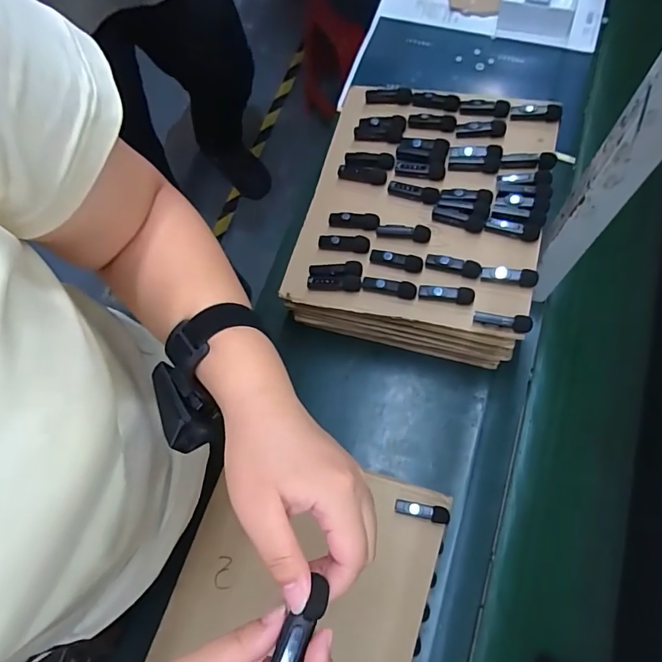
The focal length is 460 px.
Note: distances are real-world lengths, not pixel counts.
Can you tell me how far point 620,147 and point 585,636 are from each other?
643 millimetres

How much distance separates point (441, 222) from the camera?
1.859ft

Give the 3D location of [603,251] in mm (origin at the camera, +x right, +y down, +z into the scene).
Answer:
(400, -114, 634)

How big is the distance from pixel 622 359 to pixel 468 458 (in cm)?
31.2

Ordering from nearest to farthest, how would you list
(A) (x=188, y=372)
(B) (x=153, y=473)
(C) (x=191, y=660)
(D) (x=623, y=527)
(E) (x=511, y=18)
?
1. (C) (x=191, y=660)
2. (A) (x=188, y=372)
3. (B) (x=153, y=473)
4. (D) (x=623, y=527)
5. (E) (x=511, y=18)

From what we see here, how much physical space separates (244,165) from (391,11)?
0.891 meters

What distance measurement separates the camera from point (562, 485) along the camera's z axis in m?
0.705

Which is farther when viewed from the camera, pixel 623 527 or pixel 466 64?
pixel 466 64

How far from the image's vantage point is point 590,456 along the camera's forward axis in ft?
2.270

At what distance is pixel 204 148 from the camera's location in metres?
1.680

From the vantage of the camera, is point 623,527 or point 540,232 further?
point 623,527

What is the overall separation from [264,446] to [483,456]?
1.375 ft

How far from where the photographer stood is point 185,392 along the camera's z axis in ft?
1.084

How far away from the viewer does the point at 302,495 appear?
0.785 ft

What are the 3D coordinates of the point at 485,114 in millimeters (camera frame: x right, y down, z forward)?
(209, -285, 610)

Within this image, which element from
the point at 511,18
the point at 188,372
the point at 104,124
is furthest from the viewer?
the point at 511,18

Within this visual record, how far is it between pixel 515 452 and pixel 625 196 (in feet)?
1.093

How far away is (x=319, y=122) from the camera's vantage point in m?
1.548

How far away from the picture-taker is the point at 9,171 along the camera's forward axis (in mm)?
219

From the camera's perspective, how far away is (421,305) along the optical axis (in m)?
0.535

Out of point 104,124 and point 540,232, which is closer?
point 104,124

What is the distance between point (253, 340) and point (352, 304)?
10.28 inches

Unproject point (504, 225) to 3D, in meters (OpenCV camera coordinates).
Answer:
(0.212, -0.126, 0.541)
